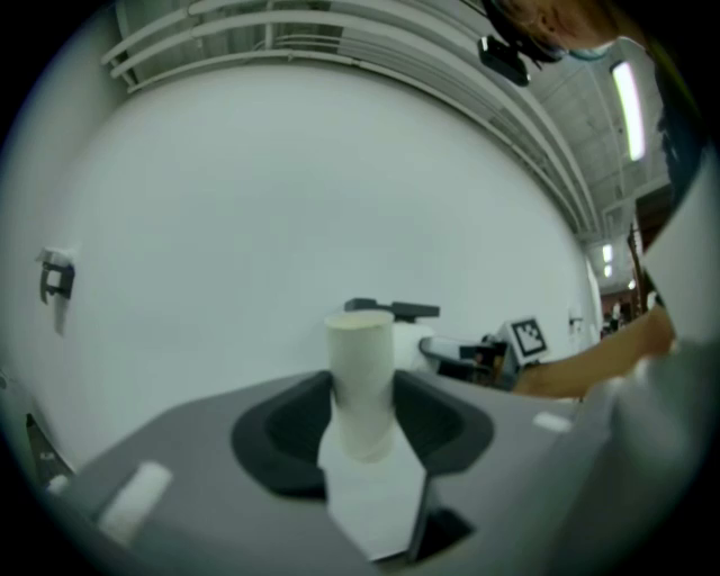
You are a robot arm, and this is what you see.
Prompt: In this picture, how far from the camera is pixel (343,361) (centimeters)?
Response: From the lens, pixel (343,361) is about 9.5 centimetres away.

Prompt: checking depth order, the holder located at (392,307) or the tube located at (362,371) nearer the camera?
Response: Of the holder located at (392,307) and the tube located at (362,371), the one in front from the camera's view is the tube.

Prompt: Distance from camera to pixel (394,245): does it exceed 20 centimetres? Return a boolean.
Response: true

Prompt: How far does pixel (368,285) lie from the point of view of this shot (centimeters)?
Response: In this image, the depth of pixel (368,285) is roughly 36.6 centimetres.

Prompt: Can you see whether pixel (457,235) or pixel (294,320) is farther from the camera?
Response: Between pixel (294,320) and pixel (457,235), the one that lies farther from the camera is pixel (457,235).

